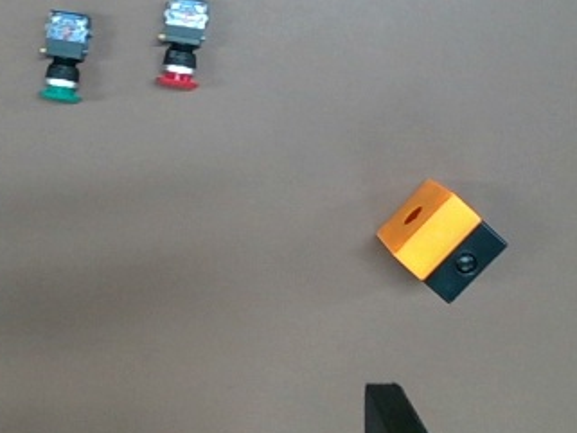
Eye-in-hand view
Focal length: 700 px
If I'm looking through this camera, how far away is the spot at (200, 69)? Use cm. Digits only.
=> 62.2
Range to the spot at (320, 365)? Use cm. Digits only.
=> 69.7
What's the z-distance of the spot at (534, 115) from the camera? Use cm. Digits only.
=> 65.6
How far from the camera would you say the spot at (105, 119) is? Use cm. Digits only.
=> 62.5
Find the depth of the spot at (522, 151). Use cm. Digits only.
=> 66.3
